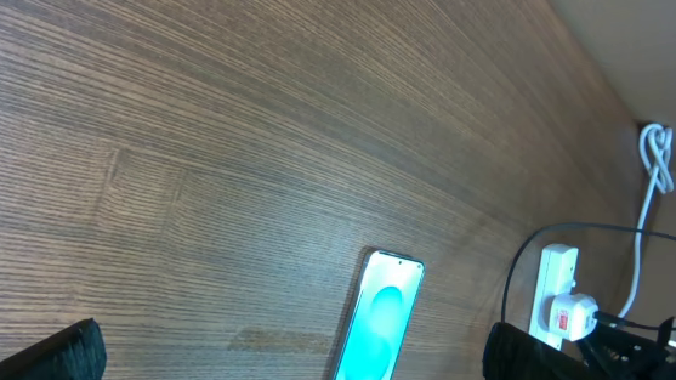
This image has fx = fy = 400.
What's the depth of the phone at 392,272 in this frame?
1: 32 centimetres 2: 149 centimetres 3: 15 centimetres 4: 69 centimetres

1

How far sideways must you move the gripper to be aligned with the phone at 392,272?
1: left 8 centimetres 2: right 8 centimetres

2

